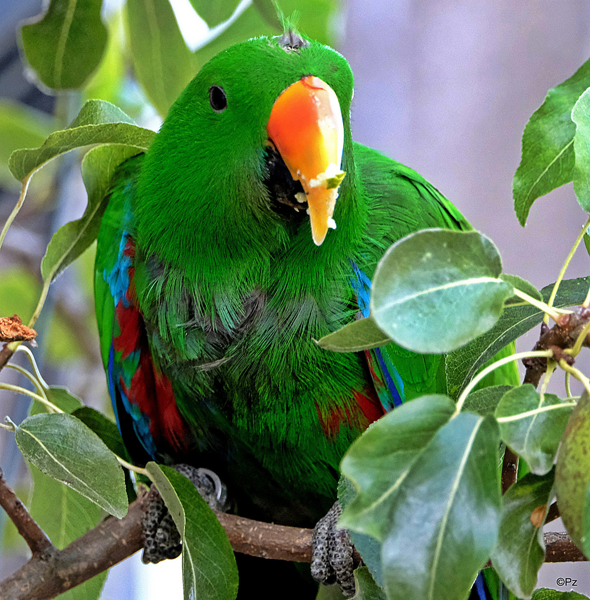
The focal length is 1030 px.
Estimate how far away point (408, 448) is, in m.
0.237
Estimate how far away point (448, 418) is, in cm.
24.1
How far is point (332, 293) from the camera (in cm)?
38.0
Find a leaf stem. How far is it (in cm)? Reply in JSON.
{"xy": [493, 368], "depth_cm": 25.6}
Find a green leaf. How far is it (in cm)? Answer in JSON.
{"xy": [388, 461], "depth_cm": 23.6}
